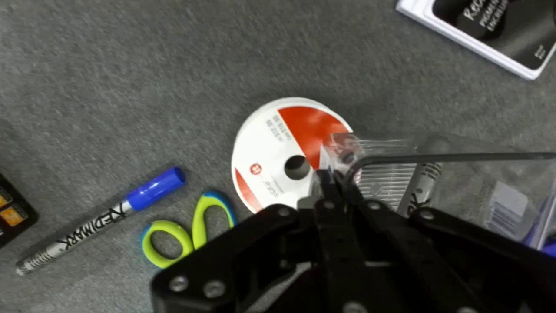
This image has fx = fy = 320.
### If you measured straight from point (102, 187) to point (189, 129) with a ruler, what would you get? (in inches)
~3.5 inches.

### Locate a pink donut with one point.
I can't tell, because I don't see any pink donut.

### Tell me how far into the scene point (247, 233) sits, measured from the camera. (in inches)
~4.2 inches.

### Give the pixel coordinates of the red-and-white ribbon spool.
(272, 161)

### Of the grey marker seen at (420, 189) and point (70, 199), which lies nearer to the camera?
The grey marker seen at (420, 189).

